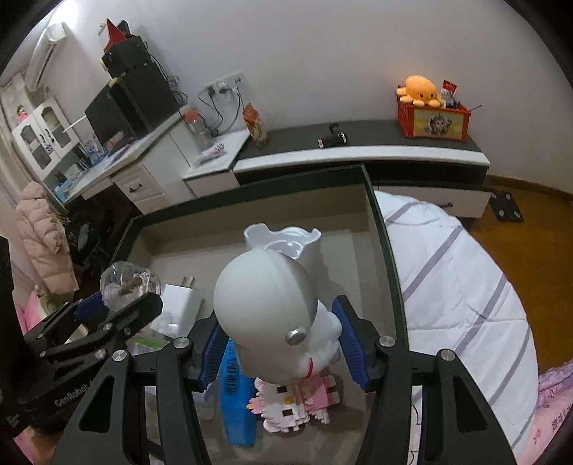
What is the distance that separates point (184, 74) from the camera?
0.864m

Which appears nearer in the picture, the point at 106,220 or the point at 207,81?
the point at 207,81

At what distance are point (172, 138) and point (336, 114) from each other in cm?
85.2

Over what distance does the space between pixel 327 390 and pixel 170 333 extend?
13.3 centimetres

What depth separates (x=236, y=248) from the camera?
0.229m

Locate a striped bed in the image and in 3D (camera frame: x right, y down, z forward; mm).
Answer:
(458, 286), at (143, 34, 135)

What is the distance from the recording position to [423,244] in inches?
6.59

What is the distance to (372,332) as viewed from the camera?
81 mm

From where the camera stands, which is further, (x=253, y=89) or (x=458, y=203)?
(x=253, y=89)

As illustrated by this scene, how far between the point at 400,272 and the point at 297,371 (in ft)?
0.406

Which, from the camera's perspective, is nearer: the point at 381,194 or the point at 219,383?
the point at 219,383

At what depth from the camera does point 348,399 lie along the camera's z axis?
4.67 inches

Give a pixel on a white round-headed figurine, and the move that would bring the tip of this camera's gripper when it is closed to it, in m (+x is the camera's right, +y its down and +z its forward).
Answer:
(265,308), offset (-0.007, -0.015, -0.054)

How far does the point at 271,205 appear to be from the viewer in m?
0.210

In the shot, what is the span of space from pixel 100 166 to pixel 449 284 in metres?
1.786

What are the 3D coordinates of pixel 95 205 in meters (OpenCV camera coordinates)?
(-1.564, -0.337, 1.332)

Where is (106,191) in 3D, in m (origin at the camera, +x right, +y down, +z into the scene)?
(-1.771, -0.546, 1.654)

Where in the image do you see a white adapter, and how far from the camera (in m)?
[183, 300], 0.180 m

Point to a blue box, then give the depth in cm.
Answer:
(235, 404), 12.1 cm

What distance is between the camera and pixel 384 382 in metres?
0.055

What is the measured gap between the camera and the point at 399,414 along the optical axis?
0.133 feet
